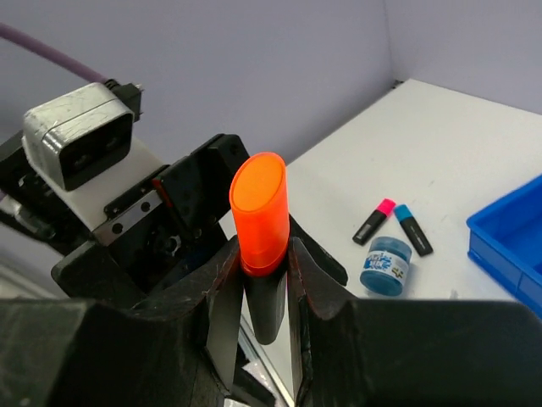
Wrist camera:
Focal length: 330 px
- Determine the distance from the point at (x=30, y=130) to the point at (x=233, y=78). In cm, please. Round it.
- 60 centimetres
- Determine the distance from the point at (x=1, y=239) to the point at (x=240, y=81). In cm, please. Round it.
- 56 centimetres
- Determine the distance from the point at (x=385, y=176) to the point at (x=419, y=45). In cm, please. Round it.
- 37 centimetres
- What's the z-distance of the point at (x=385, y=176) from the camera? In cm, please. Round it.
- 69 centimetres
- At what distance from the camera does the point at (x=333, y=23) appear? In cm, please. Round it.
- 76 centimetres
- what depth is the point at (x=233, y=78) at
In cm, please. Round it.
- 70 centimetres
